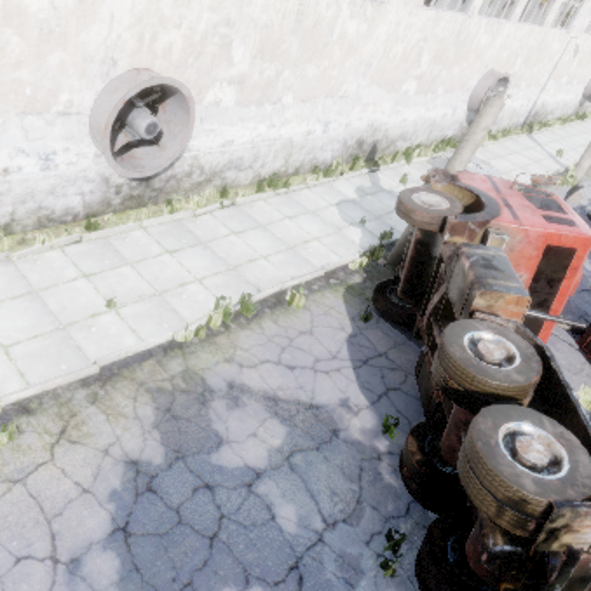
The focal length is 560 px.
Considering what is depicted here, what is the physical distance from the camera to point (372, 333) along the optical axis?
12.0 m

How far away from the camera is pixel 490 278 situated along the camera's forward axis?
29.4 feet

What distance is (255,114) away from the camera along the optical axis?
13.7m

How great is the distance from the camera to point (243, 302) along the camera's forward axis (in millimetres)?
10978

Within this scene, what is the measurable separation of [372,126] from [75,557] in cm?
1559

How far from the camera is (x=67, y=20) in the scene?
8.50 m

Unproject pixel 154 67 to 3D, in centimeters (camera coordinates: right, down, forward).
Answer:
(-285, -460, 1044)

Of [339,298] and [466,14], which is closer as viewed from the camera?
[339,298]

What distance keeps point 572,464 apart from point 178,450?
493 cm

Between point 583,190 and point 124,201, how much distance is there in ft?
49.9

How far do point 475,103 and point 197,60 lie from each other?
1573cm

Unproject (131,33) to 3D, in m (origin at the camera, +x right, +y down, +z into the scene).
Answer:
(-3.07, -4.89, 9.58)

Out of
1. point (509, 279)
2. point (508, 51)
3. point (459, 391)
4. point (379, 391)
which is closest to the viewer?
point (459, 391)

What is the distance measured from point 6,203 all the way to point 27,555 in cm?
621

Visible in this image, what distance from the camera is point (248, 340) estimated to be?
1054cm

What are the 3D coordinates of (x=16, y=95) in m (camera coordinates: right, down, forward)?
(-4.77, -3.41, 8.71)

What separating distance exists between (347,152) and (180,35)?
29.6ft

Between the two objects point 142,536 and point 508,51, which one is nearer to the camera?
point 142,536

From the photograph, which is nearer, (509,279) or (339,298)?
(509,279)

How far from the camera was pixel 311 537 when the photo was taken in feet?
26.5

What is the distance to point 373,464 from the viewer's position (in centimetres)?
937

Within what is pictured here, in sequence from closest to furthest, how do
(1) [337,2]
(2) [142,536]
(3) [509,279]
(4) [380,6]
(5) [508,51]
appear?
1. (2) [142,536]
2. (3) [509,279]
3. (1) [337,2]
4. (4) [380,6]
5. (5) [508,51]

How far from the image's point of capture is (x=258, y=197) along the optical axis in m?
14.9
